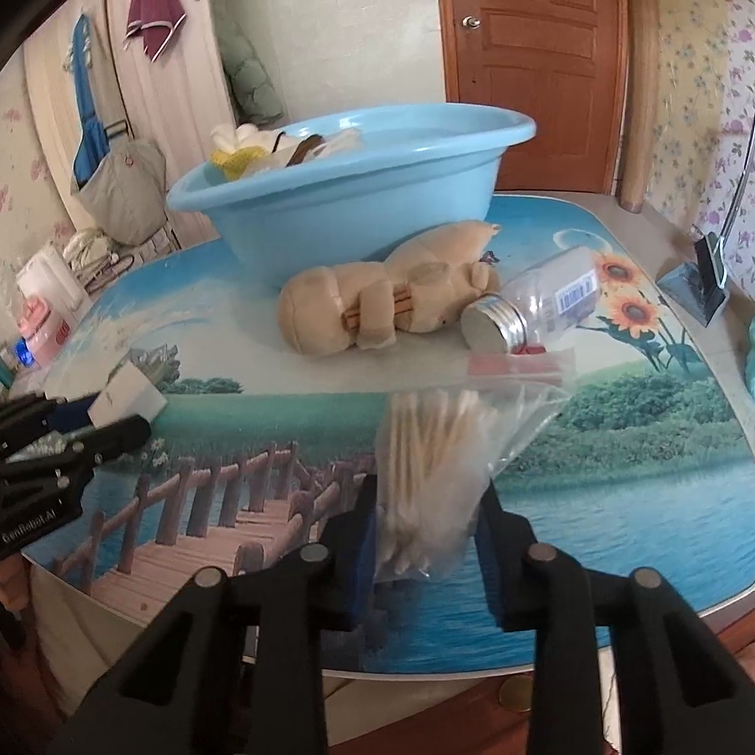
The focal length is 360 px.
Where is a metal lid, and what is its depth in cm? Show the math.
Position in the image: (491, 323)
Endpoints: (493, 294), (493, 352)
Size in pixels = 352 - 294 = 58 px
Physical size ≈ 2.6 cm
Depth = focal length * physical size / size in pixels = 360 * 2.6 / 58 = 16.1 cm
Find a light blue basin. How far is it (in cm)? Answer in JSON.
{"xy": [385, 176], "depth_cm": 13.7}
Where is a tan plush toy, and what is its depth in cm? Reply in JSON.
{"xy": [337, 308], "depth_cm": 15.1}
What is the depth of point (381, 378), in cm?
17.0
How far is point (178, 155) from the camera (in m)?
0.639
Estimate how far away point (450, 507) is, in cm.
10.8
